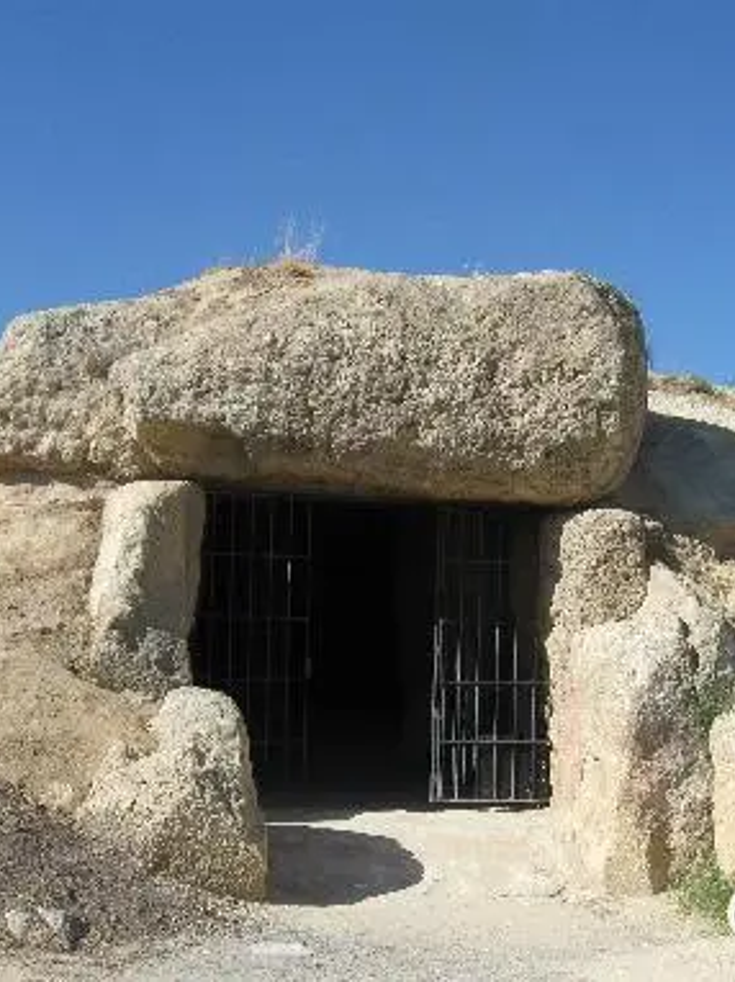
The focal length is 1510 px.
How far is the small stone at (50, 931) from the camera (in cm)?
705.1
